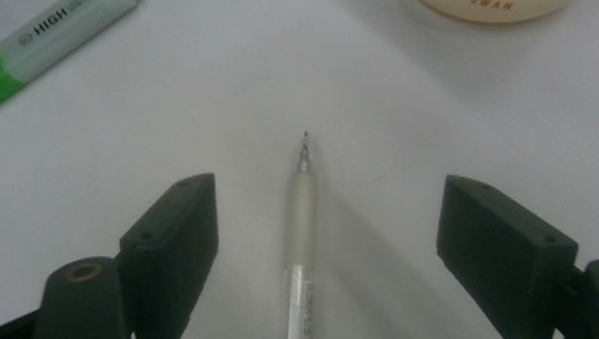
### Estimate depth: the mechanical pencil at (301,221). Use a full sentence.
The range from the camera to the mechanical pencil at (301,221) is 0.149 m.

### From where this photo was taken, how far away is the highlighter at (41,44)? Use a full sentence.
The highlighter at (41,44) has a depth from the camera of 0.181 m.

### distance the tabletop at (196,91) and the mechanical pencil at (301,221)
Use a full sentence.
Measured point to point, the tabletop at (196,91) and the mechanical pencil at (301,221) are 0.085 m apart.

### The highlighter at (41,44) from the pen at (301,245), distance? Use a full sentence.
The segment joining the highlighter at (41,44) and the pen at (301,245) has a length of 0.170 m.

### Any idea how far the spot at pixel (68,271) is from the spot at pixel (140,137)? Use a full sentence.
Between the spot at pixel (68,271) and the spot at pixel (140,137), the distance is 0.118 m.

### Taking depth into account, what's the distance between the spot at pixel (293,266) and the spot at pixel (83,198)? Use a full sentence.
Between the spot at pixel (293,266) and the spot at pixel (83,198), the distance is 0.103 m.

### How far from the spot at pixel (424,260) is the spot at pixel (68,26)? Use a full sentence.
Taking depth into account, the spot at pixel (68,26) and the spot at pixel (424,260) are 0.209 m apart.

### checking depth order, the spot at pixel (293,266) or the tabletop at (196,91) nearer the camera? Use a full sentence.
In the depth comparison of the spot at pixel (293,266) and the tabletop at (196,91), the closer one is the spot at pixel (293,266).

